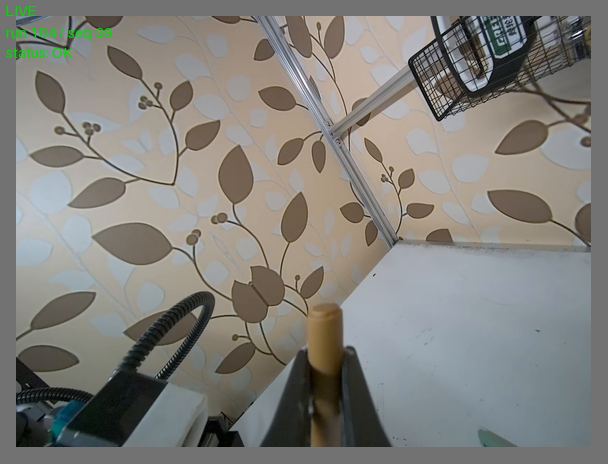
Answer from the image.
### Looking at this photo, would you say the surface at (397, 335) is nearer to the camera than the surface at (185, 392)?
no

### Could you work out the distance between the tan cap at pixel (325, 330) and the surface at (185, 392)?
90mm

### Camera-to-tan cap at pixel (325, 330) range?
78mm

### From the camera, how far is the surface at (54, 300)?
583mm

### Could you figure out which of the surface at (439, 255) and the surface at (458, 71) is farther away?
the surface at (439, 255)

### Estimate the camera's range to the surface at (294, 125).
773mm

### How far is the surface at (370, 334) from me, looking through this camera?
565mm

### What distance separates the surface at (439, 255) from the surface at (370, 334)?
279mm

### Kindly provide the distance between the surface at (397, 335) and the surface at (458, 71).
460mm

